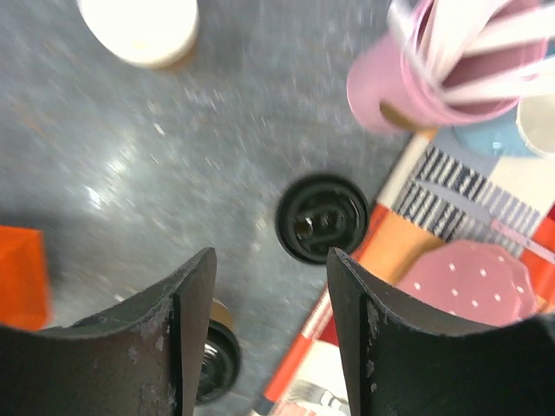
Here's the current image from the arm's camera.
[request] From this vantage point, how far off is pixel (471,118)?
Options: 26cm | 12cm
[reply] 26cm
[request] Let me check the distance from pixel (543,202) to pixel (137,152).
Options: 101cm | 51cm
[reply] 51cm
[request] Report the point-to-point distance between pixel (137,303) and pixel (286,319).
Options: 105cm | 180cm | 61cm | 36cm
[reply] 36cm
